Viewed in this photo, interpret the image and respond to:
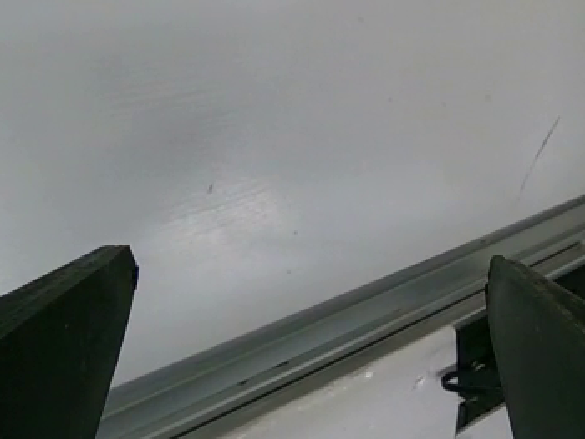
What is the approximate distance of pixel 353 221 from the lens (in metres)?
0.479

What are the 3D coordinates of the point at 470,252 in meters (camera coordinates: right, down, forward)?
(0.154, 0.029, 0.560)

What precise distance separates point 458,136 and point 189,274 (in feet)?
0.779

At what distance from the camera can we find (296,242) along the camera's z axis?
459mm

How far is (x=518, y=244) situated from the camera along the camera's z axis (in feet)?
1.971

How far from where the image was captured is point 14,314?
0.104 m

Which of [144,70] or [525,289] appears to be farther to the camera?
[144,70]

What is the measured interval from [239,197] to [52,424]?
317 millimetres

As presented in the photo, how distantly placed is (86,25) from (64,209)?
10.1 centimetres

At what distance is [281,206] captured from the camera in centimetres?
44.4

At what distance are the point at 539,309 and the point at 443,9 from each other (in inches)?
15.85

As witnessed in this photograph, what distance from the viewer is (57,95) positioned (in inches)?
13.89

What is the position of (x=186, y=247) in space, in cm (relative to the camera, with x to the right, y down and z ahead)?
(-6.6, 1.7, 41.7)

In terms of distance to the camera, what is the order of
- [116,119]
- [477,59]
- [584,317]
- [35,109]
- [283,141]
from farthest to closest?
[477,59], [283,141], [116,119], [35,109], [584,317]

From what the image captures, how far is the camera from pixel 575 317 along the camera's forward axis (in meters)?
0.100

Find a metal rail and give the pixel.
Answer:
(383, 312)

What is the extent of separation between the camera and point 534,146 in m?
0.561
